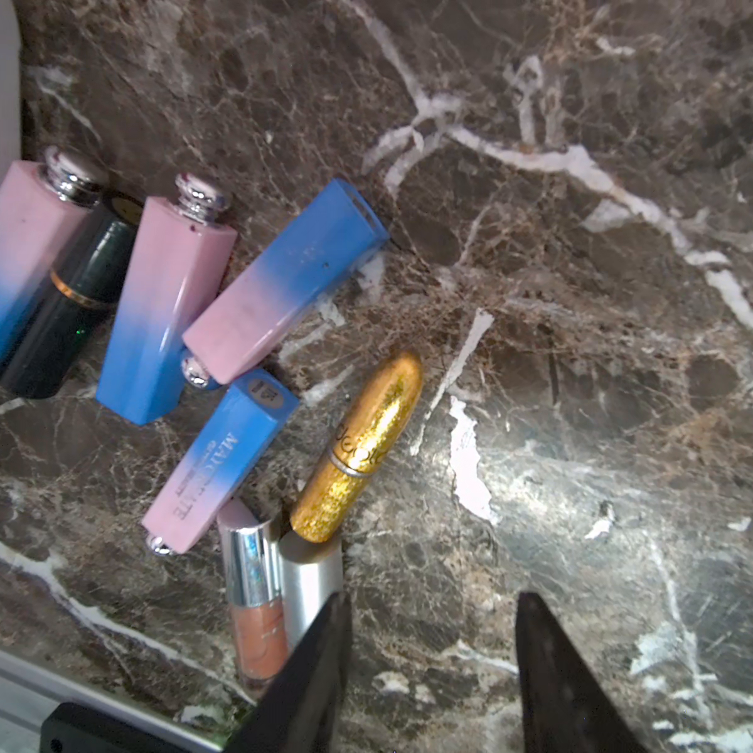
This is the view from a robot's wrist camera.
The alignment correction needed for the gold lipstick @ <363, 450> in the gripper frame is 2.3 cm left and 0.6 cm up.
Depth-wise, along the approach, the gold lipstick @ <363, 450> lies in front of the fingers by 4.9 cm.
